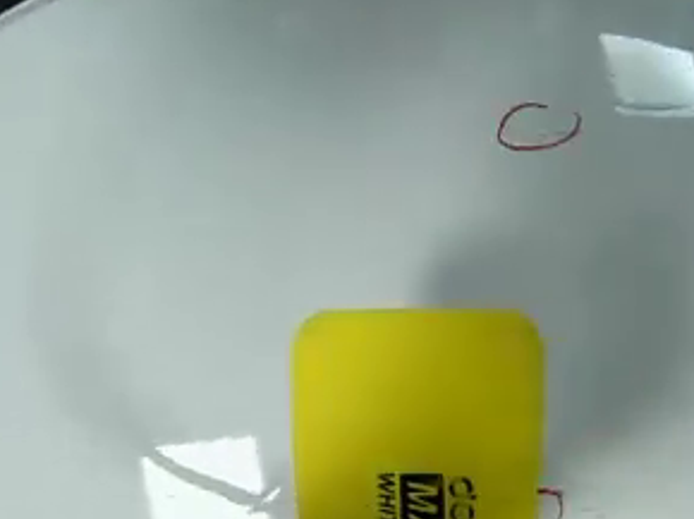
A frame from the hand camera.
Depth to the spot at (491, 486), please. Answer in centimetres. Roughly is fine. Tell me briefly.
The spot at (491, 486) sits 8 cm from the camera.
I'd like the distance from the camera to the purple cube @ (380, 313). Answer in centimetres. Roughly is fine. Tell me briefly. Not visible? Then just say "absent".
absent
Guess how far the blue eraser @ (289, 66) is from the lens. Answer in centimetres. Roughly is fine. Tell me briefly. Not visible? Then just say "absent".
absent
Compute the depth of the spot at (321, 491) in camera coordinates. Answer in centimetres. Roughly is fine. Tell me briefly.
Looking through the camera, the spot at (321, 491) is about 8 cm away.
